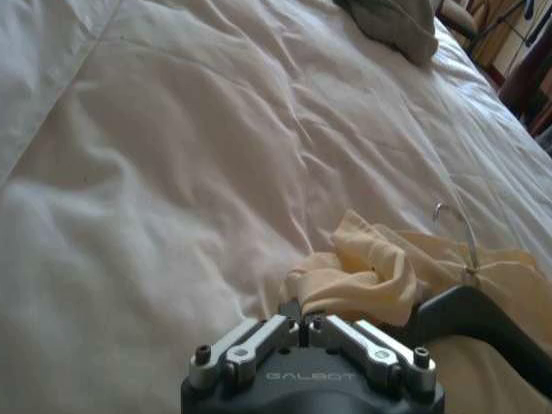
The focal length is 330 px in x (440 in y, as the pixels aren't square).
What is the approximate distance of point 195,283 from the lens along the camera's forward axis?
257mm

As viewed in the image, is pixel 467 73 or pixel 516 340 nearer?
pixel 516 340

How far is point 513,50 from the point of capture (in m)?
4.07

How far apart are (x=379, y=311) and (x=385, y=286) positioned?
0.65 inches

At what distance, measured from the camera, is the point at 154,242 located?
26.6cm

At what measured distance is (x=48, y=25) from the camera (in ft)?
1.04

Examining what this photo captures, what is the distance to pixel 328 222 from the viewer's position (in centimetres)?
37.8

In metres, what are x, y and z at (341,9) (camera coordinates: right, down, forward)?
(0.181, -0.408, 0.882)

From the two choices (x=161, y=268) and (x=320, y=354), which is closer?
(x=320, y=354)

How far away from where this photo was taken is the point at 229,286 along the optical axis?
27.0cm

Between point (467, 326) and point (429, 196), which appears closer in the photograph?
point (467, 326)

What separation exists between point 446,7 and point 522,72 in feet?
8.51

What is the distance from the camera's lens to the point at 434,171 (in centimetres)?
51.5

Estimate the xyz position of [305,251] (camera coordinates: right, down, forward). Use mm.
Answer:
(31, 35, 340)

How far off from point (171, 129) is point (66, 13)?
13.8 centimetres

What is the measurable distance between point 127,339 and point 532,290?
17.60 inches

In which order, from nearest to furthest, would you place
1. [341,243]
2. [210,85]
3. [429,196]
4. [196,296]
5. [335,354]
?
1. [335,354]
2. [196,296]
3. [341,243]
4. [210,85]
5. [429,196]

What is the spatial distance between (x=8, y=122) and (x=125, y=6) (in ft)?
0.74

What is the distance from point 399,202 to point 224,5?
37.6 cm

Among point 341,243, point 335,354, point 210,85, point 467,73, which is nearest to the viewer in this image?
point 335,354

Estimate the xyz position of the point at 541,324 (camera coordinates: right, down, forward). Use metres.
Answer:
(0.315, 0.104, 0.374)

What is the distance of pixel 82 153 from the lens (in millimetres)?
297

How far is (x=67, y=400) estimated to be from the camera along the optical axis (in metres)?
0.19
